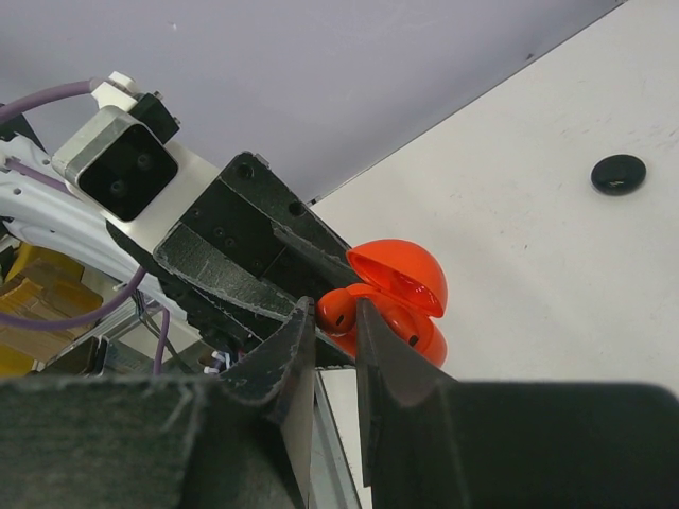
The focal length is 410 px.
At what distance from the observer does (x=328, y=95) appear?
26.42 inches

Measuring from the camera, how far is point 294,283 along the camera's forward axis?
0.227 meters

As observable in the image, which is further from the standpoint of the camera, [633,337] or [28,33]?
[28,33]

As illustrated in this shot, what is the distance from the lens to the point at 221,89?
24.30 inches

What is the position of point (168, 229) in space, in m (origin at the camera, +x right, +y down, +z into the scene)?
(-0.091, -0.015, 0.218)

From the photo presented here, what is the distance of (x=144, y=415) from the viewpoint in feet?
0.106

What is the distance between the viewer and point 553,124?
0.540 meters

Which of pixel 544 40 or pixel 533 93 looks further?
pixel 544 40

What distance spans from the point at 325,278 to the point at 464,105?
1.853 feet

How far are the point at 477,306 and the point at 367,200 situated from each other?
0.844 feet

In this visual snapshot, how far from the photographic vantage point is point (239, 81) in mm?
617

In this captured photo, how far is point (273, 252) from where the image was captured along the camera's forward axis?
0.224 meters

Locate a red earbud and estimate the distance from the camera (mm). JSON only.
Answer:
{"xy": [337, 309], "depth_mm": 147}

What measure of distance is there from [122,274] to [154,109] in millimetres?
241

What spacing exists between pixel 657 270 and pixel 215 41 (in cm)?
59.7

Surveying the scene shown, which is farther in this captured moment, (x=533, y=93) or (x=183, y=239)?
(x=533, y=93)

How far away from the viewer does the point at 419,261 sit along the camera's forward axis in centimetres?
14.4

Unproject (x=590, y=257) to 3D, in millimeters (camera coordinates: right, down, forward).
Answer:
(249, 0, 410)
